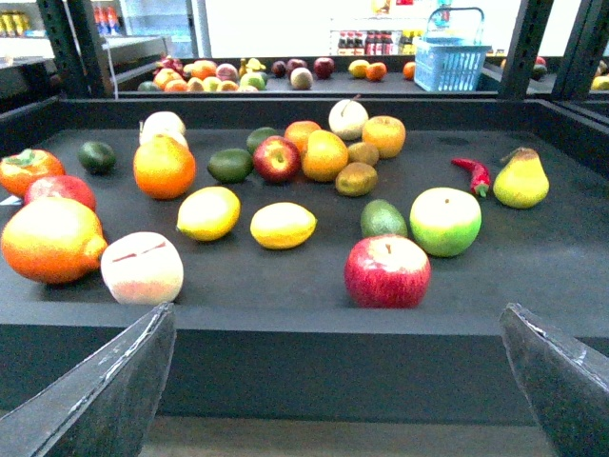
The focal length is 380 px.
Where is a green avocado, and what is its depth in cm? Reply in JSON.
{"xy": [382, 218], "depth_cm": 47.8}
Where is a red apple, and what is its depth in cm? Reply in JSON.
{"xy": [387, 268], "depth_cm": 35.0}
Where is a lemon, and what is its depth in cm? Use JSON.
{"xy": [284, 224], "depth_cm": 47.7}
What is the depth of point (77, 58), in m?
1.320
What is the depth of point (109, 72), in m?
1.479
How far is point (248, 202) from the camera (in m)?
0.612
